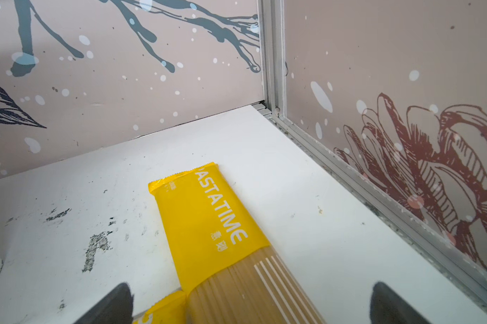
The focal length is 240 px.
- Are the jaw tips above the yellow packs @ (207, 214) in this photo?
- No.
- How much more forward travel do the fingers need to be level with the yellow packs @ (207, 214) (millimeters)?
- About 136 mm.
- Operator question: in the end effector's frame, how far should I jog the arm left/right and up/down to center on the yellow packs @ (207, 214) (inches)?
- It's 1.7 in to the left and 2.9 in down.
